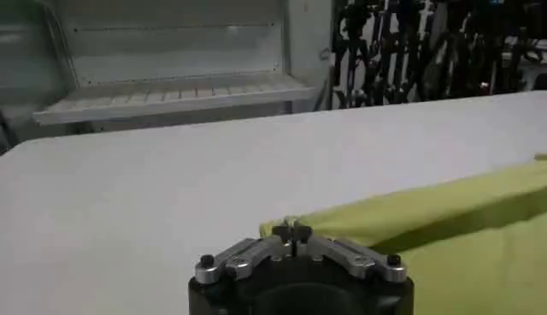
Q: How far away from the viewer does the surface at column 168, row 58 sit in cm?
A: About 118.8cm
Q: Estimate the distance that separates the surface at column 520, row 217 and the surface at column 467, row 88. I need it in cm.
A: About 125.8cm
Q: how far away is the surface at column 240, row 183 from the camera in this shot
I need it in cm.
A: About 34.6cm
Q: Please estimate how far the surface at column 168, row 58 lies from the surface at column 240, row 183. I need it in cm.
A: About 104.1cm
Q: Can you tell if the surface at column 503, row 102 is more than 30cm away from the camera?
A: Yes
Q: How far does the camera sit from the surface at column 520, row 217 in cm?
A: About 27.5cm
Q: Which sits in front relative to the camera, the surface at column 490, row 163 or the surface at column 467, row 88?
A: The surface at column 490, row 163
